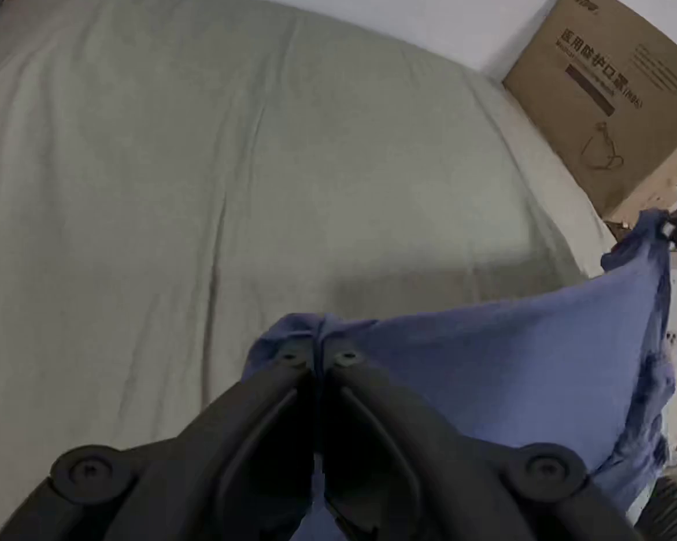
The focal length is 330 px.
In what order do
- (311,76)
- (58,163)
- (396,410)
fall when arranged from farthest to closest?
(311,76) > (58,163) > (396,410)

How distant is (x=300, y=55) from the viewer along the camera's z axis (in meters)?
0.472

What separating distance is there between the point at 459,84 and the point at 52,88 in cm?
84.4

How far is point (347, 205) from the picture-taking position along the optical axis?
1.117 feet

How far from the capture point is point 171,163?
27.7 centimetres

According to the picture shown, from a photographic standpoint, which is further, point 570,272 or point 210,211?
point 570,272

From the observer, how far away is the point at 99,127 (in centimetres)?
25.8

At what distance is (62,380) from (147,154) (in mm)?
221

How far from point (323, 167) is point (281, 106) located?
0.114 m

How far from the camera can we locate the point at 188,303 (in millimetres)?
231

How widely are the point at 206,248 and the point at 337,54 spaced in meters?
0.484

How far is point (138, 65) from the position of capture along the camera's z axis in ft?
1.042

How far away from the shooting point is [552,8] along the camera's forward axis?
67.5 centimetres

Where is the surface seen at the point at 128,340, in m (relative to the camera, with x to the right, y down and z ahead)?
(-0.145, 0.056, 0.201)

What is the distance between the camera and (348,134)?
0.403 m

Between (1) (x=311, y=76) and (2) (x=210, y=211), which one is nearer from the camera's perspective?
(2) (x=210, y=211)

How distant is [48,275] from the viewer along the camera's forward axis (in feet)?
0.616

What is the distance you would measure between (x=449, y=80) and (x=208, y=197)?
69.9 centimetres

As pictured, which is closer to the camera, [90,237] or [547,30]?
[90,237]

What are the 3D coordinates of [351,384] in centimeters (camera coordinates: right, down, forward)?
(0.4, 3.1, 8.6)

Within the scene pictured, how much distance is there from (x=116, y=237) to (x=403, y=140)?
0.395 metres

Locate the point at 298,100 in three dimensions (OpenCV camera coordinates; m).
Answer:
(-0.053, -0.228, 0.401)

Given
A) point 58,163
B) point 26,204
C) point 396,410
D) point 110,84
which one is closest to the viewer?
point 396,410
